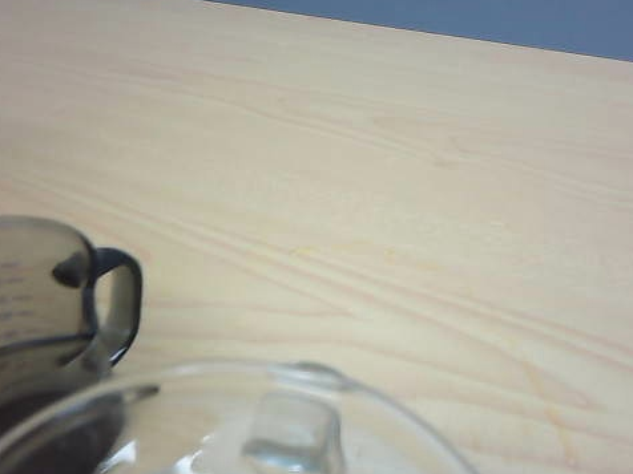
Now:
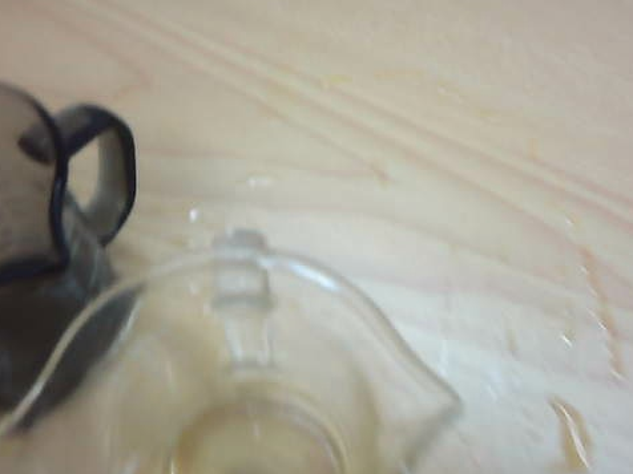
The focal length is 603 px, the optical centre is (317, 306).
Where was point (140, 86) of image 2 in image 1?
[141, 260]
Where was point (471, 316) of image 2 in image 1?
[434, 417]
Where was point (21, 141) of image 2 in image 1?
[56, 270]
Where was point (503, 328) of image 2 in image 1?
[464, 425]
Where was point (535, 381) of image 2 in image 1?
[498, 467]
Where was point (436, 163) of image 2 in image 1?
[391, 304]
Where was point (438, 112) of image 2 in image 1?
[388, 268]
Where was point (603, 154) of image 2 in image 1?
[527, 292]
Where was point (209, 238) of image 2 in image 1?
[199, 367]
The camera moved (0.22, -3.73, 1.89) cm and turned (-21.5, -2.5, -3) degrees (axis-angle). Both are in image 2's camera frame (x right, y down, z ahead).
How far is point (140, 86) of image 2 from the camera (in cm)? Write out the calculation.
Match in image 1: (141, 260)
Lens distortion: small
Corrected for the turn = (141, 260) rotated by (21.5, 2.5, 3) degrees = (161, 6)
Shift in y = 6 - 86 = -80 px
Pixels from centre = 6 - 306 = -300 px
Depth = (focal length * move down - pixels from centre * move ahead) / shift = (603 * (-3.73) - (-300) * 1.89) / (-80) = (-2249.19 - (-567)) / (-80) = -1682.19 / (-80) = 21.0 cm
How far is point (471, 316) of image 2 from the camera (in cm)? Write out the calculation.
Match in image 1: (434, 417)
Lens distortion: small
Corrected for the turn = (434, 417) rotated by (21.5, 2.5, 3) degrees = (462, 195)
Shift in y = 195 - 316 = -121 px
Pixels from centre = 195 - 306 = -111 px
Depth = (focal length * move down - pixels from centre * move ahead) / shift = (603 * (-3.73) - (-111) * 1.89) / (-121) = (-2249.19 - (-209.79)) / (-121) = -2039.4 / (-121) = 16.9 cm
